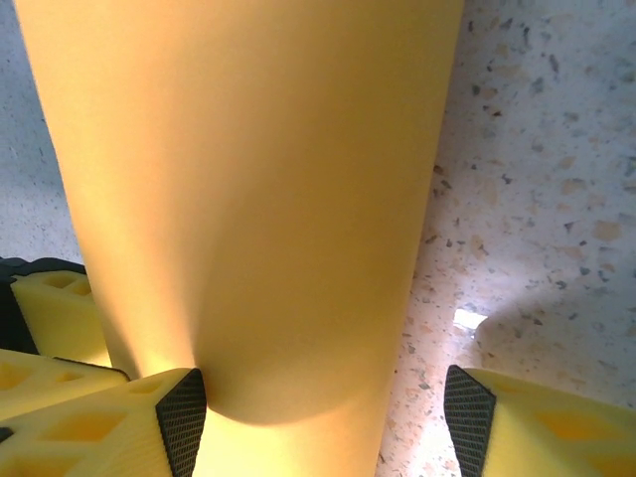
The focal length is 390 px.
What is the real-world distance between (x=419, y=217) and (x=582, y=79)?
0.039m

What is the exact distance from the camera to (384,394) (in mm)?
110

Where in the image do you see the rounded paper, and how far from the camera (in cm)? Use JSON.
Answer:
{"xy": [248, 199], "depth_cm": 6.9}

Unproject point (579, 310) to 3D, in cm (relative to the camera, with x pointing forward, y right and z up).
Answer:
(7.9, 5.3, -1.4)

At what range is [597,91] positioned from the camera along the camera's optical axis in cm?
6.6

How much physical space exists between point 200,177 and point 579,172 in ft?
0.228

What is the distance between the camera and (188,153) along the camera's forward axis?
2.63 inches

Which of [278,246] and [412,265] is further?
[412,265]

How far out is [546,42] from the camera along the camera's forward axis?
6.9 centimetres

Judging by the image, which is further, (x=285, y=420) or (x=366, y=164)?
(x=285, y=420)

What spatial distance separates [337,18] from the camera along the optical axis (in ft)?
0.189

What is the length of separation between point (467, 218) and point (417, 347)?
41mm

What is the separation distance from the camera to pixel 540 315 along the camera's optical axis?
84mm

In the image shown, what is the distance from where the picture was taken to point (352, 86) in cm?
6.2

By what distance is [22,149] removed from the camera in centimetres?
26.7

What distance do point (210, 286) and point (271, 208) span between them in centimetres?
2.1

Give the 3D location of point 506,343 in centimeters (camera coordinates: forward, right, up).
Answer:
(9.1, 4.4, -2.4)
